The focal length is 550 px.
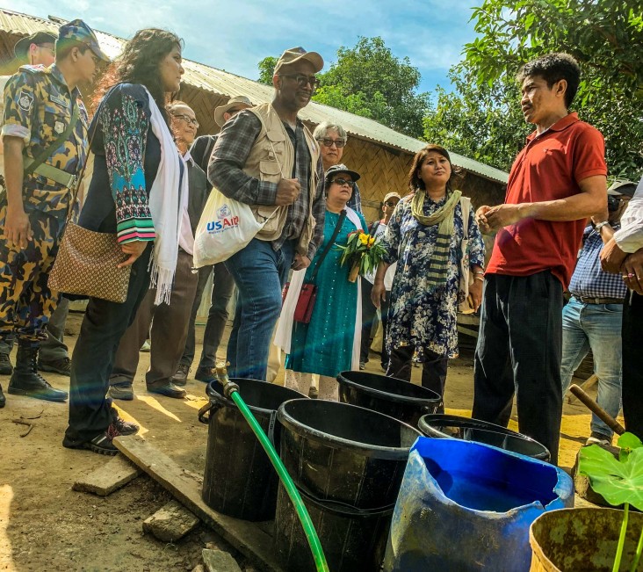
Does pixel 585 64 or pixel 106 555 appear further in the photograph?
pixel 585 64

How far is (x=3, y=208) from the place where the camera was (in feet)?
10.9

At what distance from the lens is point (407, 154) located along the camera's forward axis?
11.3 meters

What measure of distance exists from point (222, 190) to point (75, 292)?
92 cm

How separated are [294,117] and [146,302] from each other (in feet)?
6.28

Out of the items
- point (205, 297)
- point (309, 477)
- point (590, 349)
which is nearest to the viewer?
point (309, 477)

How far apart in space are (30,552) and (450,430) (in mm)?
1555

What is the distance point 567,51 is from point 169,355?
5.57m

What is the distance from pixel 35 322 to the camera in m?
3.49

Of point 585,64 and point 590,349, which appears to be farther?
point 585,64

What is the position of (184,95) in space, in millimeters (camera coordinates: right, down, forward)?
(-2046, -2837, 8125)

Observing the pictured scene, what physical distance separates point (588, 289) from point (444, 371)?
1.37 m

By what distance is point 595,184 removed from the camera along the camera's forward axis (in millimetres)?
2654

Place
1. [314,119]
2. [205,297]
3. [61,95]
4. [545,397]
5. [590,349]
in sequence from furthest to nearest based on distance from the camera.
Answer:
[314,119]
[205,297]
[590,349]
[61,95]
[545,397]

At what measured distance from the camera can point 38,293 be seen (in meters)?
3.47

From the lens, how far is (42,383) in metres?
3.60

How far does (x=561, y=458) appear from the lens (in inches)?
167

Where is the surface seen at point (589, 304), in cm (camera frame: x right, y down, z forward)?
(217, 15, 441)

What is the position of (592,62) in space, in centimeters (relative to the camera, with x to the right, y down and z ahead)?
(316, -260, 636)

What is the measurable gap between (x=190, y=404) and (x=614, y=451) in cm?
290

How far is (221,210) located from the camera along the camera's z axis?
9.85ft

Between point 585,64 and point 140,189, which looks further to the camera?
point 585,64

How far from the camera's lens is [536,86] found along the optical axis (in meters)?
2.89
